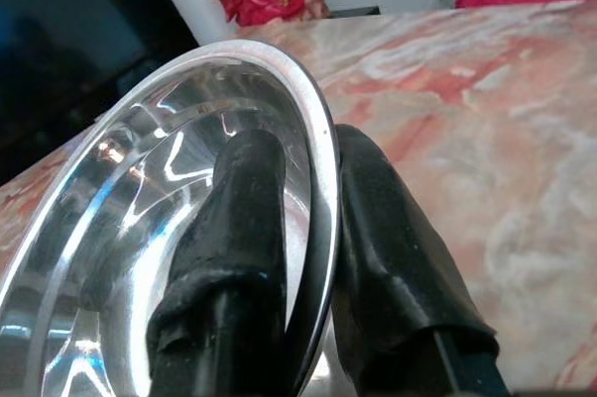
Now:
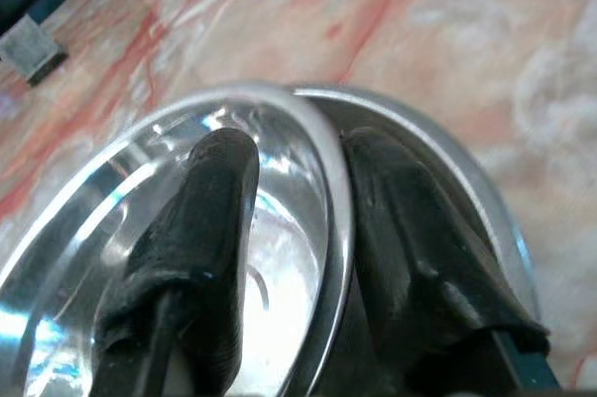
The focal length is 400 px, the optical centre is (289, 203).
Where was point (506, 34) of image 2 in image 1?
[496, 186]
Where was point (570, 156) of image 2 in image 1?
[521, 297]
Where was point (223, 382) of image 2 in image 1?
on the gripper
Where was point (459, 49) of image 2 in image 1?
[460, 191]
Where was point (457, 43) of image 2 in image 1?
[460, 185]
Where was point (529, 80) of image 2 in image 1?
[505, 228]
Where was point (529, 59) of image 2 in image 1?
[509, 211]
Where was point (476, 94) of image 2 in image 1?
[465, 232]
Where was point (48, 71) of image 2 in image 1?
hidden
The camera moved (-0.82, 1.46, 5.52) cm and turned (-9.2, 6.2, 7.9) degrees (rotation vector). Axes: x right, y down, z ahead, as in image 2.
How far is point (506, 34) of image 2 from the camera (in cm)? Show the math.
Match in image 1: (496, 186)
Lens distortion: small
Without the rotation = (496, 186) rotated by (9.2, -6.2, -7.9) degrees = (440, 98)
Parallax in x = 440 − 506 = -66 px
Pixels from centre = 440 − 289 = 151 px
Depth = (focal length × move right − pixels from centre × move ahead) ÷ parallax = (400 × (-0.82) − 151 × 5.52) ÷ (-66) = (-328 − 833.52) ÷ (-66) = -1161.52 ÷ (-66) = 17.6 cm
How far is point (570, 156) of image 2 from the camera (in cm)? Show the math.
Match in image 1: (521, 297)
Lens distortion: small
Without the rotation = (521, 297) rotated by (9.2, -6.2, -7.9) degrees = (469, 201)
Parallax in x = 469 − 570 = -101 px
Pixels from centre = 469 − 289 = 180 px
Depth = (focal length × move right − pixels from centre × move ahead) ÷ parallax = (400 × (-0.82) − 180 × 5.52) ÷ (-101) = (-328 − 993.6) ÷ (-101) = -1321.6 ÷ (-101) = 13.1 cm
